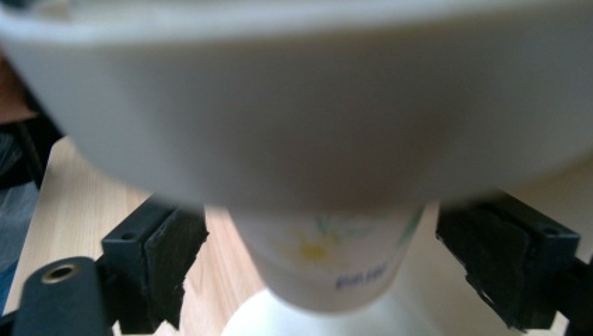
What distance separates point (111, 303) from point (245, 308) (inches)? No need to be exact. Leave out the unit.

5

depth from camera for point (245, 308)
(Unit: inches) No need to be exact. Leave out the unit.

7

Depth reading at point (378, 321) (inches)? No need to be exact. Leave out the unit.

7

